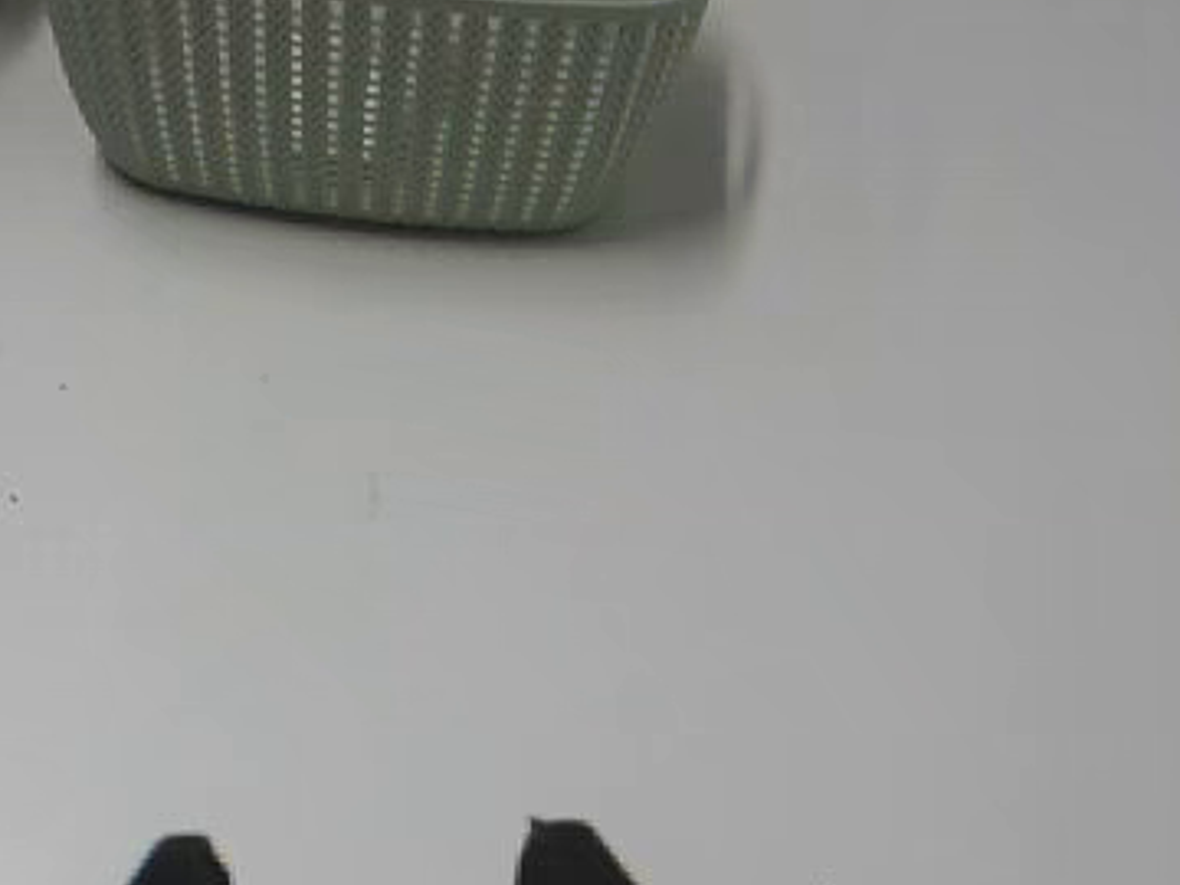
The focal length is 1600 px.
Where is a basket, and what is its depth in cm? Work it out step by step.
Location: (375, 44)
Edge pixels: (63, 65), (676, 65)
Size in the image = 676 - 63 = 613 px
True size: about 18.5 cm
Distance = focal length * true size / size in the image = 1600 * 18.5 / 613 = 48.3 cm
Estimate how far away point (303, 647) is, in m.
0.416
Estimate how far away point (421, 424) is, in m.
0.469
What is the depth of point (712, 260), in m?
0.524
